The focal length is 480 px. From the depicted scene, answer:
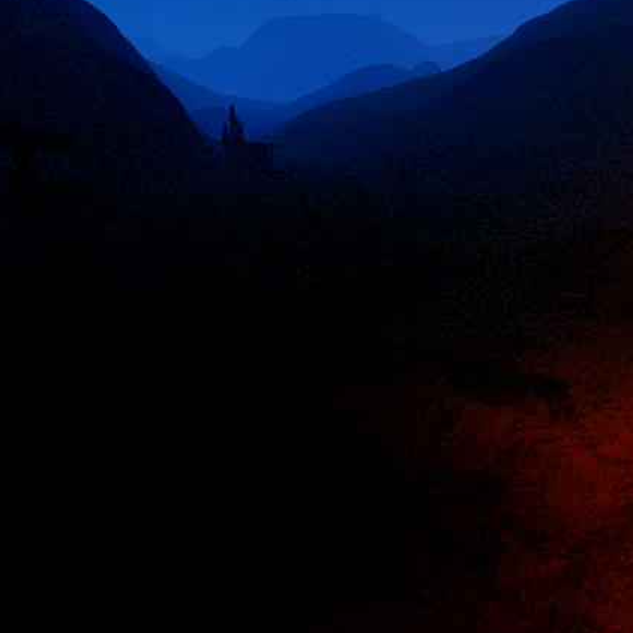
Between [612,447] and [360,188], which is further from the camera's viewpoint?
[360,188]

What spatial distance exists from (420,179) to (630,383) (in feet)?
95.0

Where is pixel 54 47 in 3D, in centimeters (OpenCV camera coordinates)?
(-1412, -1453, 2924)

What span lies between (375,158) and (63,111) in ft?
78.4

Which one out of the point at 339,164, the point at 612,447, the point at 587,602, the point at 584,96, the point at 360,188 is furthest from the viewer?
the point at 339,164

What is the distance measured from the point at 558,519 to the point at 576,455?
1.26 meters

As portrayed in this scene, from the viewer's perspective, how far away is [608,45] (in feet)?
116

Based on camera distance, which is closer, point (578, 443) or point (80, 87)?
point (578, 443)

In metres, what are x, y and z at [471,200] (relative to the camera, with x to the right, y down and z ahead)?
(7.74, -5.63, 23.69)

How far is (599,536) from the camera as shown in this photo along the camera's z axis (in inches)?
167

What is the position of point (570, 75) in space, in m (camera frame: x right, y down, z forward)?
(19.27, -17.94, 36.42)

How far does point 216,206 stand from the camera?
21.2m

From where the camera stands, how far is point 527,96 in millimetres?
38897

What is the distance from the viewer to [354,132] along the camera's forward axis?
173 feet

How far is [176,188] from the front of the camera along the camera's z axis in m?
25.2

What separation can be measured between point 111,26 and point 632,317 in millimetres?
52191

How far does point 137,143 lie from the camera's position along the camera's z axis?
27.8 m

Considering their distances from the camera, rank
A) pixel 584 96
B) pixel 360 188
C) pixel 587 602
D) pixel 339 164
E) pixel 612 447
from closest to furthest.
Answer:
pixel 587 602, pixel 612 447, pixel 360 188, pixel 584 96, pixel 339 164

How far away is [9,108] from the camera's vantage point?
24.7 m

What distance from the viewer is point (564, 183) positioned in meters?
23.5

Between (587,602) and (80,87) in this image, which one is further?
(80,87)

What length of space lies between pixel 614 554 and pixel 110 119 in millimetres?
29641

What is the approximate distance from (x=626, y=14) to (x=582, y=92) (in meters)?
15.0
